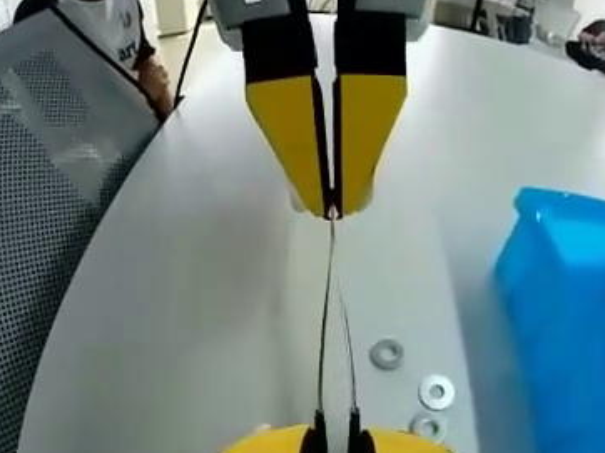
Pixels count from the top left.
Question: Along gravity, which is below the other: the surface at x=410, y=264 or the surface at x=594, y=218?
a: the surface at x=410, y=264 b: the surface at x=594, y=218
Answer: a: the surface at x=410, y=264

